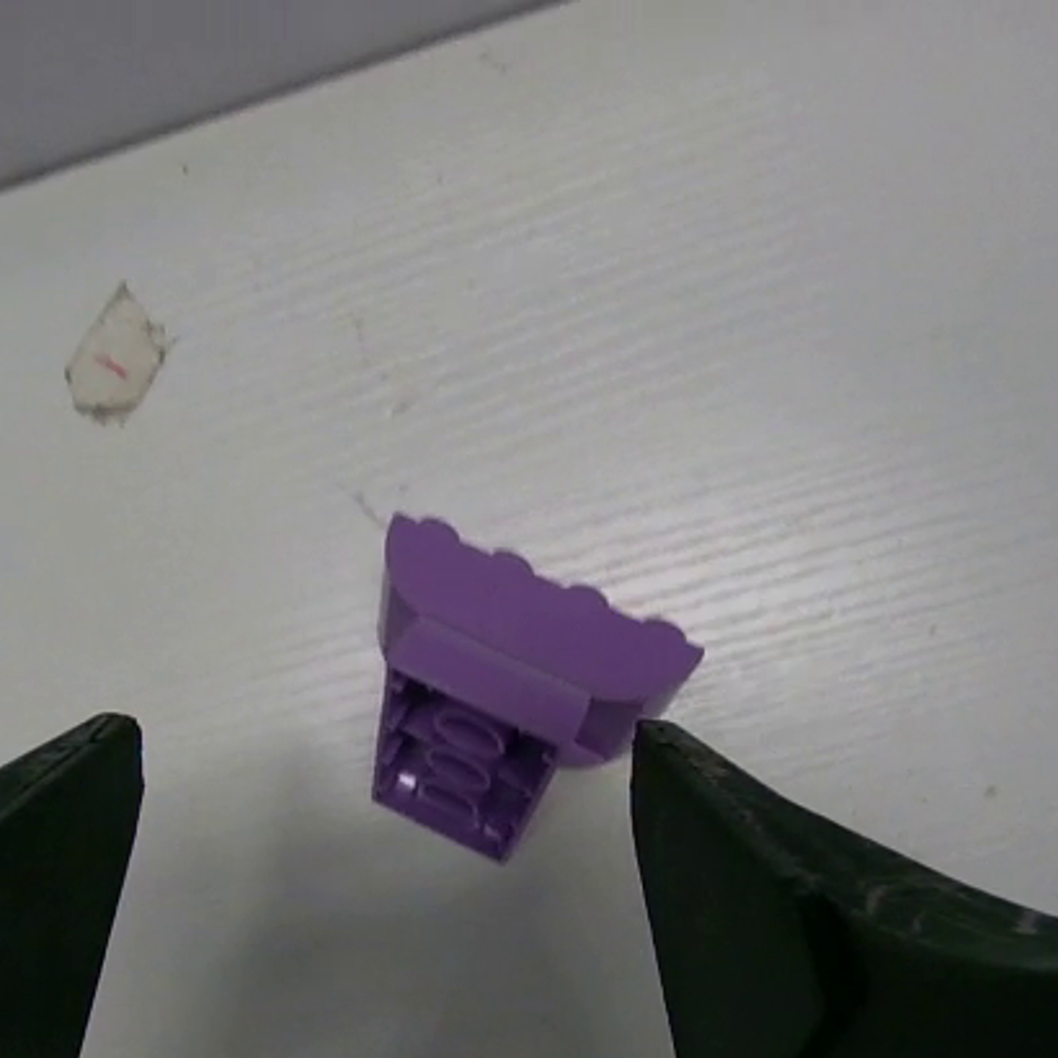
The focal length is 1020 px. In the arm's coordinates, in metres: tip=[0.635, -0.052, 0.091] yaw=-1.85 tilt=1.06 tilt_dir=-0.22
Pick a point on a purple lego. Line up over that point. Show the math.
Purple lego: pixel (519, 677)
Where the gripper would land: (415, 758)
Gap right in the picture ≈ 0.020 m
Gap up in the picture ≈ 0.012 m
Picture right, in the arm's axes = (cos(yaw), sin(yaw)) = (cos(-1.85), sin(-1.85)) = (-0.276, -0.961)
Picture up, in the arm's axes = (-sin(yaw), cos(yaw)) = (0.961, -0.276)
Move = gap right × picture right + gap up × picture up = 0.020 × (-0.276, -0.961) + 0.012 × (0.961, -0.276) = (0.006, -0.023) m
New position = tip + move = (0.635, -0.052) + (0.006, -0.023) = (0.641, -0.075) m
Distance to move = √(0.006² + (-0.023)²) = 0.024 m
Lined up before the move (within 0.02 m)? 0.024 ≥ 0.02, so no
